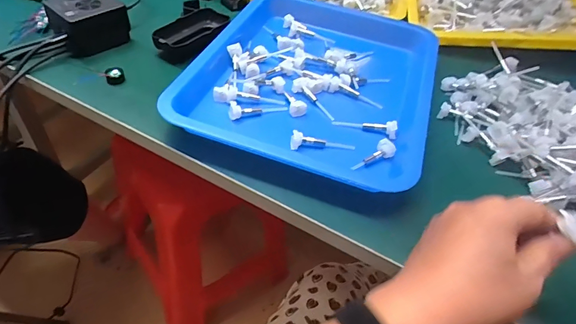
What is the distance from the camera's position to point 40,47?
16.89 inches

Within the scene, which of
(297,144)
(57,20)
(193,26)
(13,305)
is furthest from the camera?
(13,305)

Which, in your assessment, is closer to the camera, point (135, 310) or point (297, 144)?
point (297, 144)

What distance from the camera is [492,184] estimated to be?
40.8 centimetres

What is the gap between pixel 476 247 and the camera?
0.735 ft

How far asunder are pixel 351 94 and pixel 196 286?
55.8cm

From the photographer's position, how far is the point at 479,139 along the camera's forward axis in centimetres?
42.4

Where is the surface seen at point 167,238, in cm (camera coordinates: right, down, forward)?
(-22.2, 14.1, 67.5)

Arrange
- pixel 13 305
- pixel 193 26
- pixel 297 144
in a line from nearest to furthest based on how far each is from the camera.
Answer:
pixel 297 144 < pixel 193 26 < pixel 13 305

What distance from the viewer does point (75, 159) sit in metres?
1.010

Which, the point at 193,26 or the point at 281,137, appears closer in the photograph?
the point at 281,137

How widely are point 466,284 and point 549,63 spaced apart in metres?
0.447

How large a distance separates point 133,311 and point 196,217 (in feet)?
1.512

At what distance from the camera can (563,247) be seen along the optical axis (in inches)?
10.09

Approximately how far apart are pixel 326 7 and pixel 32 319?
0.903 metres

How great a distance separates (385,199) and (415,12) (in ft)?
1.078

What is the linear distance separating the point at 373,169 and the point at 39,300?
91.0 cm

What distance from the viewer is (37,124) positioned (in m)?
0.919

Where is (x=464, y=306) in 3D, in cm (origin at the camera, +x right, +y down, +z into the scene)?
(9.8, 8.1, 21.7)

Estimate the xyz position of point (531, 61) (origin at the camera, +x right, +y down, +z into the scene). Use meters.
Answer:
(0.322, -0.133, 0.540)

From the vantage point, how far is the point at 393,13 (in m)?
0.595

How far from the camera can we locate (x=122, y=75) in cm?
44.0

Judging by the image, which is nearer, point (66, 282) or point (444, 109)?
point (444, 109)
